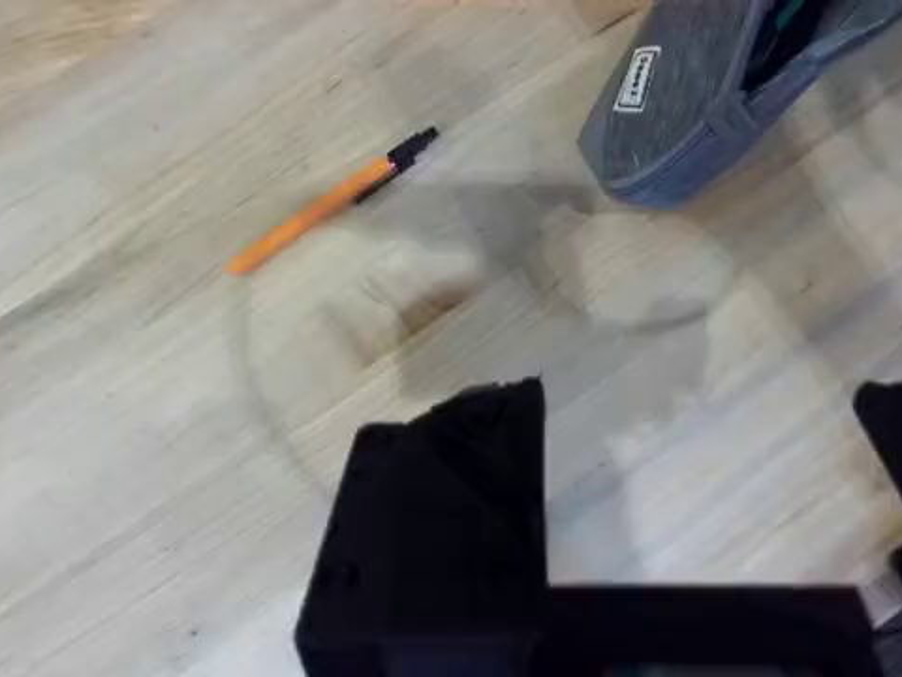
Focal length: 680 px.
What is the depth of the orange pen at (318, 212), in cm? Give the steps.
Real size ~ 14.6 cm
Endpoints: (230, 272), (436, 134)
Size in pixels = sqrt((436 - 230)**2 + (272 - 134)**2) = 248 px
Distance = focal length * real size / size in pixels = 680 * 14.6 / 248 = 40.0 cm
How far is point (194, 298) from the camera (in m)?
0.401
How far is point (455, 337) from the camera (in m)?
0.427
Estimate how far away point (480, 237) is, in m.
0.423
